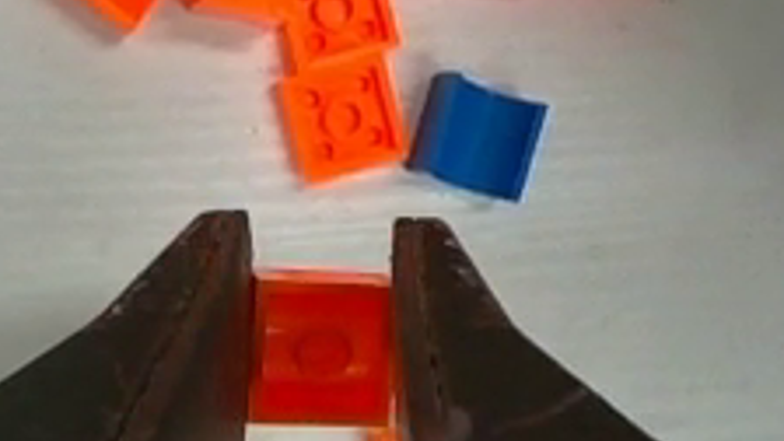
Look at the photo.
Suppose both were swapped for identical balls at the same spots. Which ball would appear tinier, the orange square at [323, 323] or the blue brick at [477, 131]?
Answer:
the blue brick
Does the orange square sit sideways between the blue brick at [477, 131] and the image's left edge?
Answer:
yes
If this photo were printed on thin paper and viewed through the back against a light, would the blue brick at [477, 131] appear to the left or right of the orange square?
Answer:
left
